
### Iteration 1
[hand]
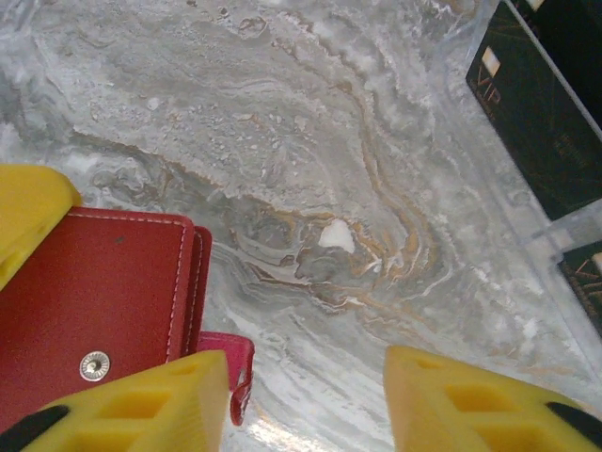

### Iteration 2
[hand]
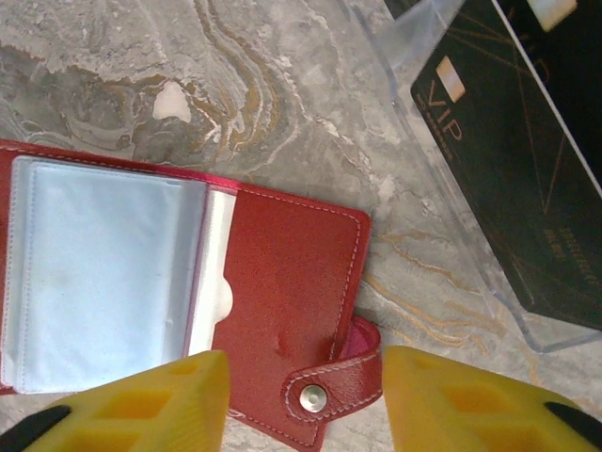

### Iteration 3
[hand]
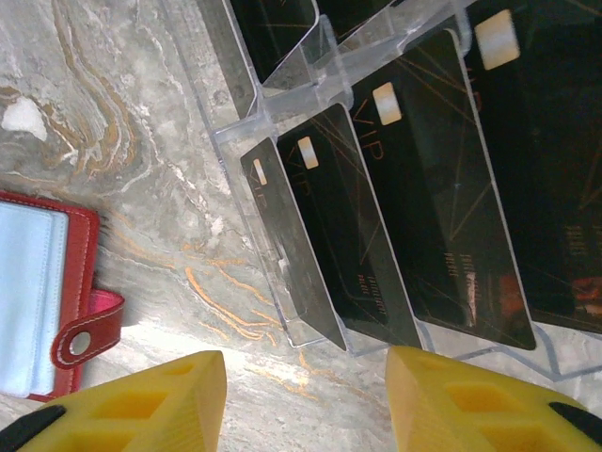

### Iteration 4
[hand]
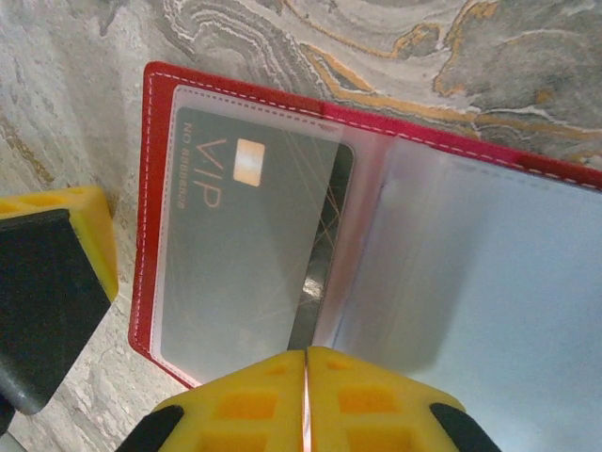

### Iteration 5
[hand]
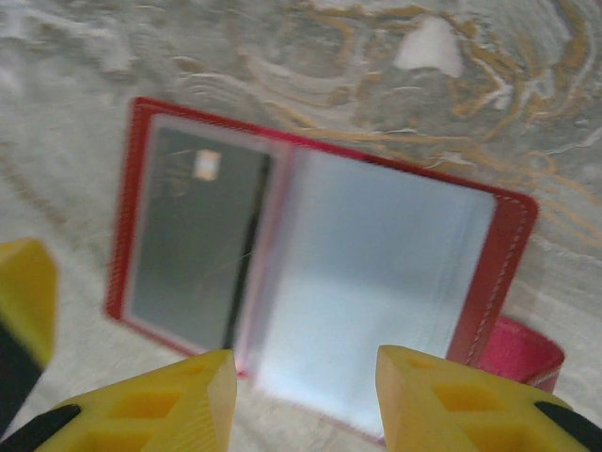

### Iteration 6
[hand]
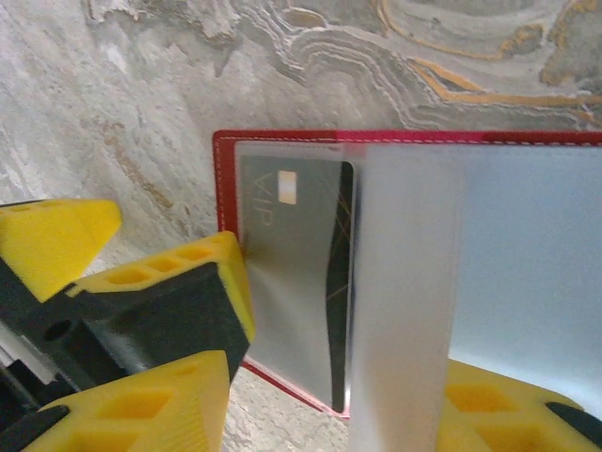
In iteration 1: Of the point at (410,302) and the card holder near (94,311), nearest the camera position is the card holder near (94,311).
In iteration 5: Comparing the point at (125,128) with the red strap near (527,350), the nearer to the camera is the red strap near (527,350).
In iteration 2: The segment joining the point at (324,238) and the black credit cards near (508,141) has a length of 0.07 m.
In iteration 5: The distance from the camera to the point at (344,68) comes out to 0.13 m.
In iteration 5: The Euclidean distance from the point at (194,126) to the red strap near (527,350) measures 0.15 m.
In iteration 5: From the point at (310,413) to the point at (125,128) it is 0.15 m.
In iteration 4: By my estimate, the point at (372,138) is 0.09 m from the camera.
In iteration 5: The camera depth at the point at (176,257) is 0.16 m.
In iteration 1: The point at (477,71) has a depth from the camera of 0.18 m.
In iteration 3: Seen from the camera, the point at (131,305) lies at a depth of 0.19 m.
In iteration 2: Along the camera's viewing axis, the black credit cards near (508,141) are 0.09 m out.
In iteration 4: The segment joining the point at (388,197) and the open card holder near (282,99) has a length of 0.04 m.
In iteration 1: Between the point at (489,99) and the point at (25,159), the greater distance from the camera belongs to the point at (25,159).
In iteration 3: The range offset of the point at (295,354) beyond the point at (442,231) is 0.09 m.
